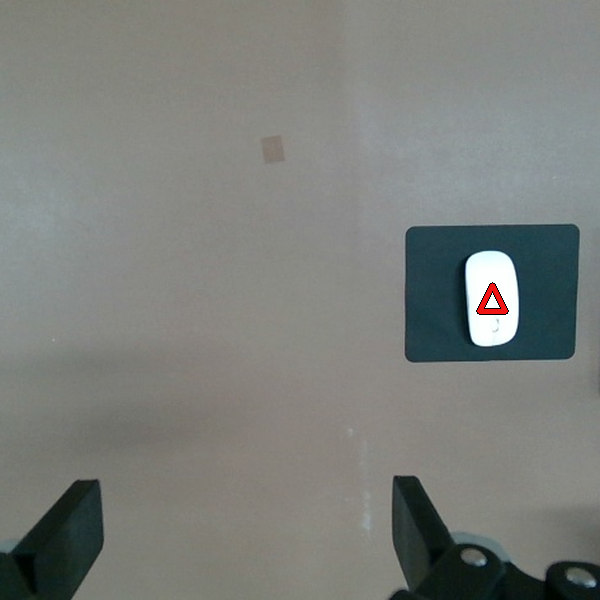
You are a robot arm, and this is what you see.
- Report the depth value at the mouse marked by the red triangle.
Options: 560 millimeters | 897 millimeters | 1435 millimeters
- 560 millimeters
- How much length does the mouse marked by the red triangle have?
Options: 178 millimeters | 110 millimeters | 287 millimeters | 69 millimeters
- 110 millimeters
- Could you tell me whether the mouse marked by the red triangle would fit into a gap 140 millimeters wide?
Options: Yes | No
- Yes
